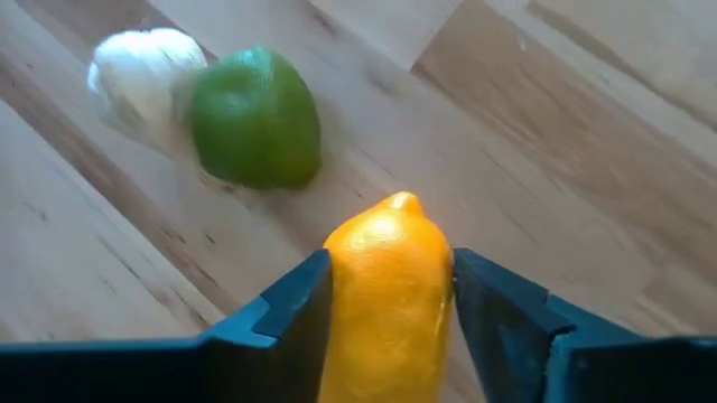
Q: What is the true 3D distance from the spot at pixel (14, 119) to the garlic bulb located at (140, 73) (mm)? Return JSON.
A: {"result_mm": 116}
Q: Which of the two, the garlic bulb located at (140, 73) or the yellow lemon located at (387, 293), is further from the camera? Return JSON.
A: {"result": "garlic bulb"}
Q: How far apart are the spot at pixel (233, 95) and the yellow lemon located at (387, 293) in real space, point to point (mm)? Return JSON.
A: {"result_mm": 78}
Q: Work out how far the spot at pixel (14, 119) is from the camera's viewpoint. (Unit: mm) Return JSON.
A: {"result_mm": 183}
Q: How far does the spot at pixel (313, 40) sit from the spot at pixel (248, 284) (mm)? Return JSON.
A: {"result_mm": 109}
